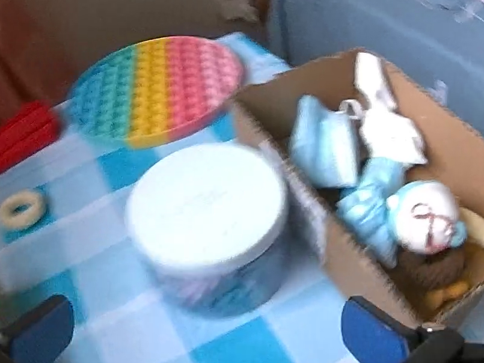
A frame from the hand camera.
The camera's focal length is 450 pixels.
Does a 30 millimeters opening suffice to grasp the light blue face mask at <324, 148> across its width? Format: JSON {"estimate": false}
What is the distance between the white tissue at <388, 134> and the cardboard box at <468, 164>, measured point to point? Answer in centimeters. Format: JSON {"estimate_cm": 7}
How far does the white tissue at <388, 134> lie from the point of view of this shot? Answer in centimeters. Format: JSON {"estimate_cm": 33}
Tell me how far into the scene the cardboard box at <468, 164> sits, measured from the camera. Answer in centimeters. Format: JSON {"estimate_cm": 29}
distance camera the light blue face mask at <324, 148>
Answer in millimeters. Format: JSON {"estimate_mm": 331}
